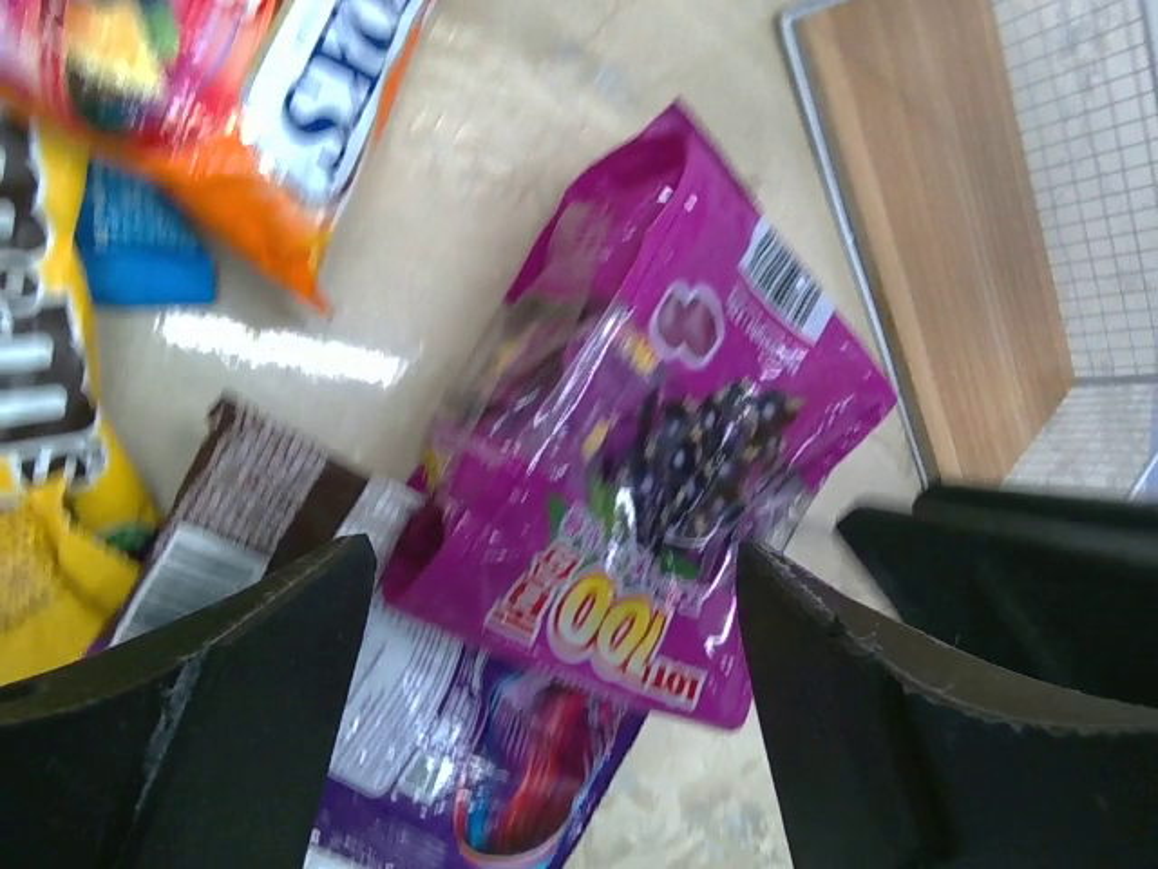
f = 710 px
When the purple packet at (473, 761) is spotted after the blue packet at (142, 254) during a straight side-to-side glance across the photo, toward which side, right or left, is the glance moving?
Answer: right
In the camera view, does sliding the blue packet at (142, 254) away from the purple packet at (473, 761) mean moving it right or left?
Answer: left
